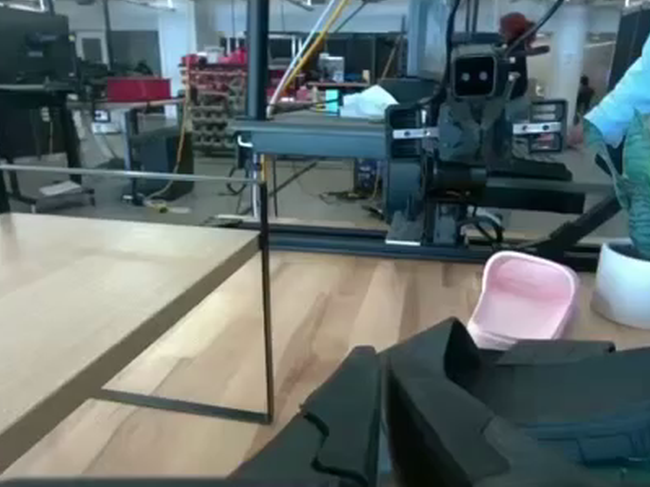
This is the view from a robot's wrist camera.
move needed by the fingertips to reach the black slide at (610, 403), gripper frame
Give it in centimeters. -> right 12.7 centimetres, down 9.3 centimetres and forward 12.8 centimetres
How far away from the viewer does the pink slide at (530, 287) sit (centimeters)? -> approximately 48.7 centimetres
How much do the fingers need to go left or right to get in line with the pink slide at (530, 287) (centimeters)? -> right 17.0 centimetres
